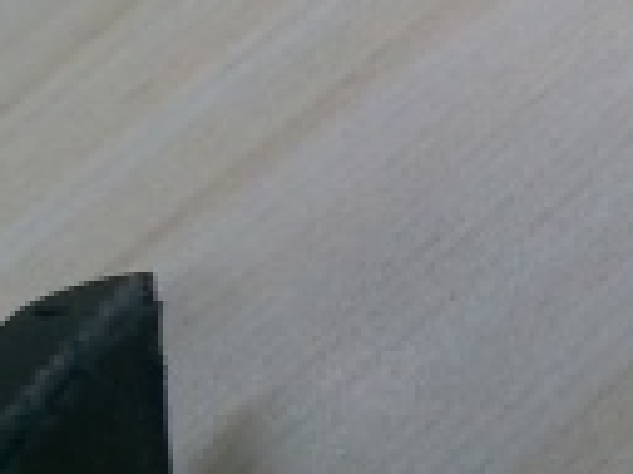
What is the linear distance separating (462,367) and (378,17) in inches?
1.86

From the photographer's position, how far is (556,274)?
11.3 cm

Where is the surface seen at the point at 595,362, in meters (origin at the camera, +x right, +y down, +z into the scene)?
(0.029, 0.013, 0.107)

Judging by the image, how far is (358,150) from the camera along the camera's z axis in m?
0.124

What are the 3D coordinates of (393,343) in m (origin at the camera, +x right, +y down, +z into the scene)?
(0.008, 0.011, 0.113)

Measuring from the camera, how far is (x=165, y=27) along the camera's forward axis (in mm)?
138

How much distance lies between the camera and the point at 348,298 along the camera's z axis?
116 mm

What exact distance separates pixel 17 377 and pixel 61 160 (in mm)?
59

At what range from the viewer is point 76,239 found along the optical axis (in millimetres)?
126

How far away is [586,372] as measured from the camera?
0.107m

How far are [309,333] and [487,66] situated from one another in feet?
0.128

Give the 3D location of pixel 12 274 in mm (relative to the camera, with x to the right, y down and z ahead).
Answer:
(-33, 4, 125)

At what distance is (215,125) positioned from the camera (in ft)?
0.424

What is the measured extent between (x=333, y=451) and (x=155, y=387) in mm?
25

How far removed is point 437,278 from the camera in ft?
0.377

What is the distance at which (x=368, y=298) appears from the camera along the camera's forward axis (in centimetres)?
11.5
